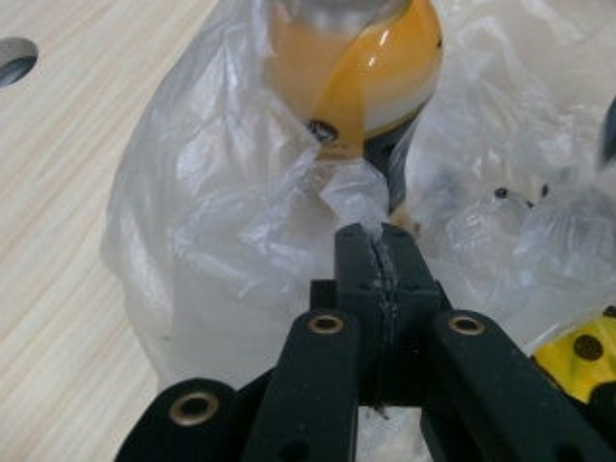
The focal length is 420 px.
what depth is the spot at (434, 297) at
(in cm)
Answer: 7.7cm.
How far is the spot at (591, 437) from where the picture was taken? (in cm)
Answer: 4.5cm.
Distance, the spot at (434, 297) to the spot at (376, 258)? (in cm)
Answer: 1.9cm.
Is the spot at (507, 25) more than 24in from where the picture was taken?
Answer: No.
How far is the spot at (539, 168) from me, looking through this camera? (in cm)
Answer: 22.6cm.
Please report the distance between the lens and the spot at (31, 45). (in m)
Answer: 0.325m.
